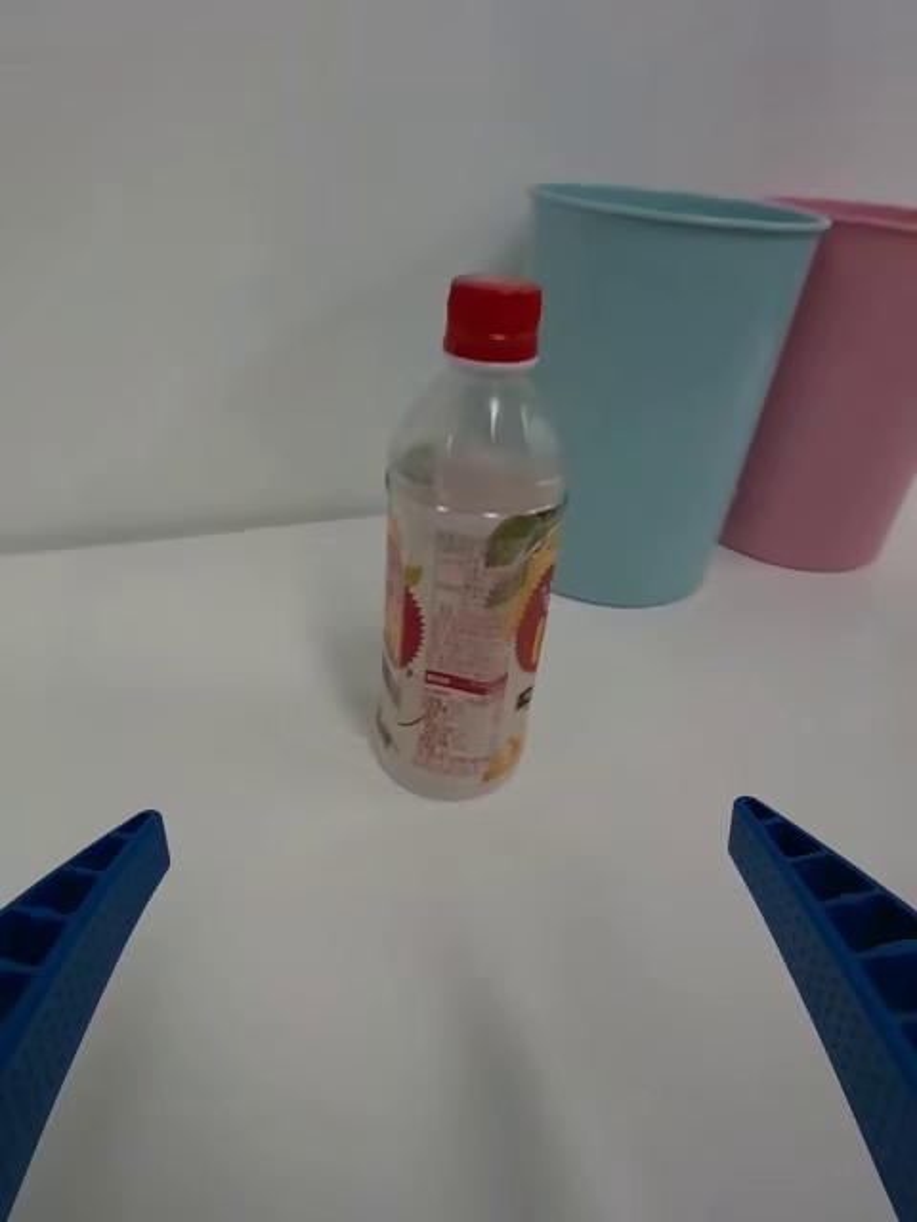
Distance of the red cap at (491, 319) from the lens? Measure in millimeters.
Approximately 237 mm.
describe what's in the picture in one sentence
Two blue gripper fingers are open in front of a labeled plastic bottle with a red cap on a white surface, with a light blue bin and a pink bin behind it against a white wall.
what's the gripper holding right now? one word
Nothing
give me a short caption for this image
A clear plastic bottle with a red lid stands on a white surface near two pastel bins.
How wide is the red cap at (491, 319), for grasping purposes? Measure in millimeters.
Approximately 30 mm.
